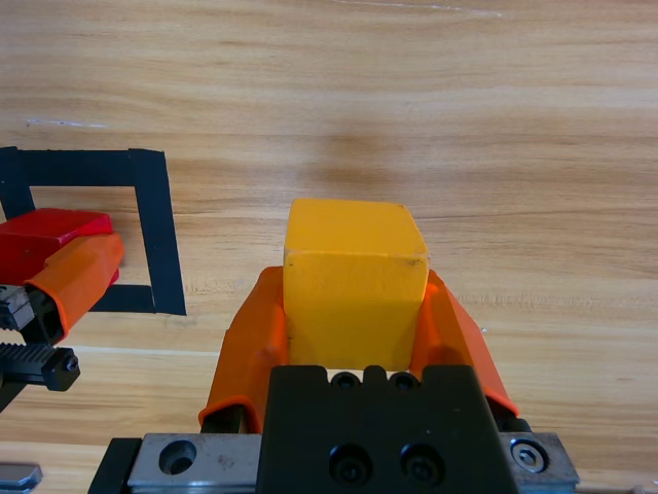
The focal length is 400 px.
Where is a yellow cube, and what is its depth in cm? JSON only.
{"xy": [355, 256], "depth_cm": 11.0}
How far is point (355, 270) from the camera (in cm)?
11.2
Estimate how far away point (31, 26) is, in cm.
19.4
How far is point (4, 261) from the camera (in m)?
0.191
